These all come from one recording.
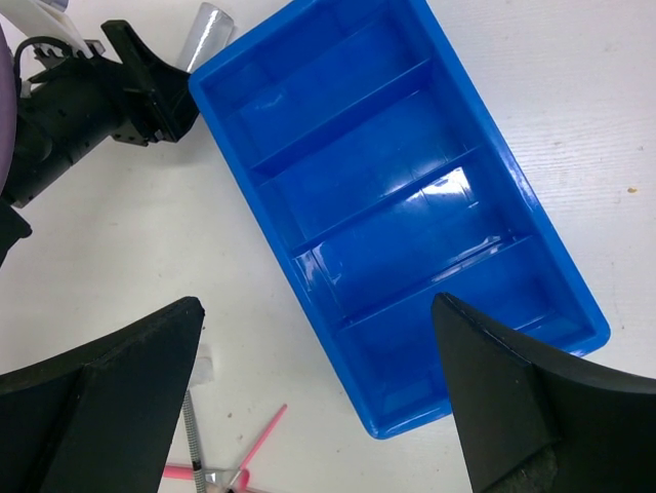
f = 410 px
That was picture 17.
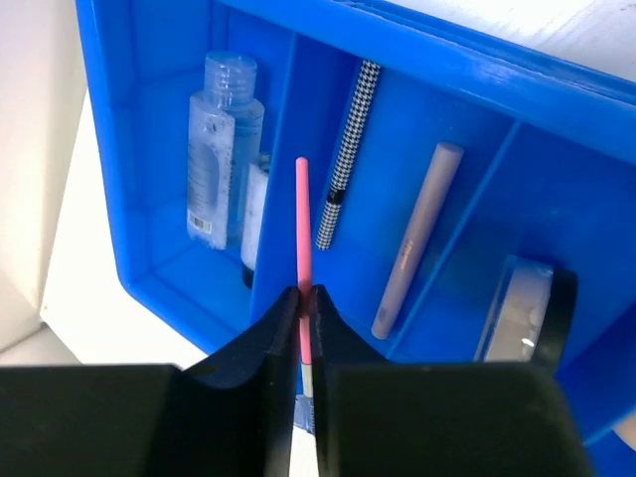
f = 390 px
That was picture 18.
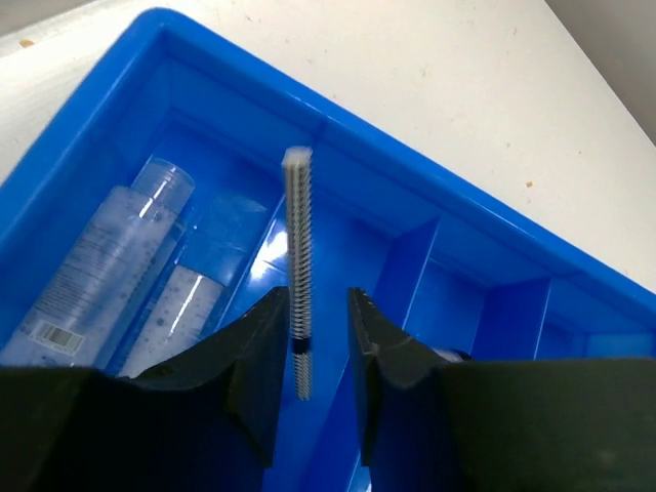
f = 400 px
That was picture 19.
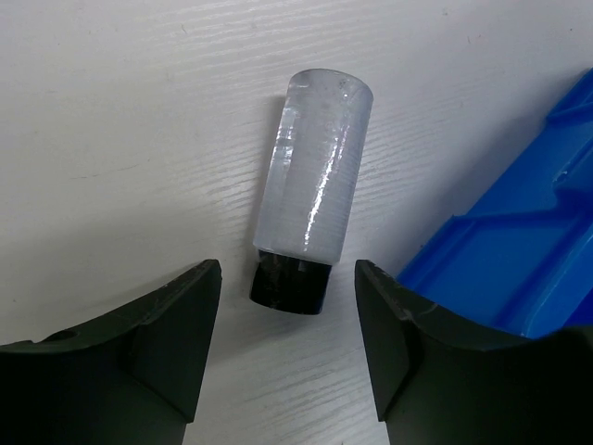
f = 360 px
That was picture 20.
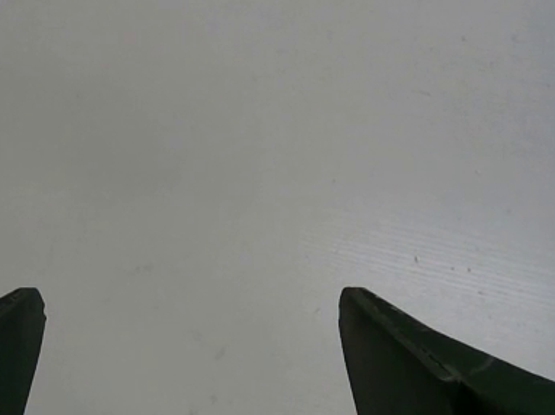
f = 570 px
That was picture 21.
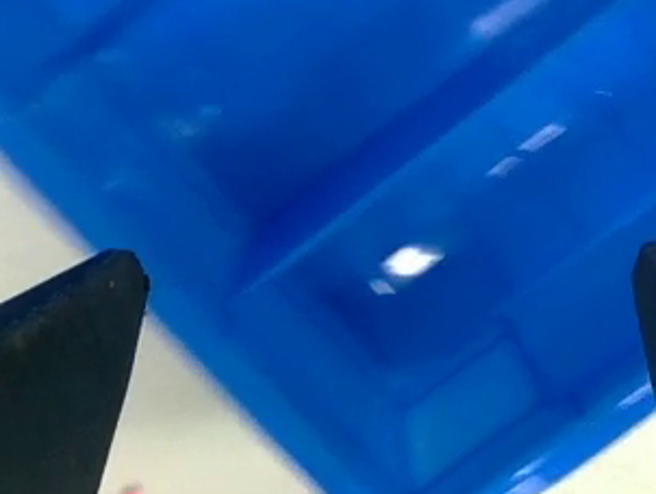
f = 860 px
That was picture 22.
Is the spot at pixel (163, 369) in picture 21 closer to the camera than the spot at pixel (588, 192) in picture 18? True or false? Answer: false
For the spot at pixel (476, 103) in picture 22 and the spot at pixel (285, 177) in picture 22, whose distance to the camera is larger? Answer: spot at pixel (285, 177) in picture 22
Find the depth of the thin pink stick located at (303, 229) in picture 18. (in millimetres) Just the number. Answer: 148
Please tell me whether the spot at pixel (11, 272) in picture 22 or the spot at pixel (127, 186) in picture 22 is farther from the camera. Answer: spot at pixel (11, 272) in picture 22
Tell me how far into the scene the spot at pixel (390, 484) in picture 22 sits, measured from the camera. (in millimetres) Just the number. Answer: 258
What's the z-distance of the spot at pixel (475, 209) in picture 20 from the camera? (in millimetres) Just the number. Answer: 177
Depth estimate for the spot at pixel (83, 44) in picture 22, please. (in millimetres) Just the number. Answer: 260
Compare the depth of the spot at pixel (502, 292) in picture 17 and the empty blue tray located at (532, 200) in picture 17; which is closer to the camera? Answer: empty blue tray located at (532, 200) in picture 17
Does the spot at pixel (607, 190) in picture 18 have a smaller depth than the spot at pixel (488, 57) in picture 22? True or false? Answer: true
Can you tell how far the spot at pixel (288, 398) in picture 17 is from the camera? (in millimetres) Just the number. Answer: 426
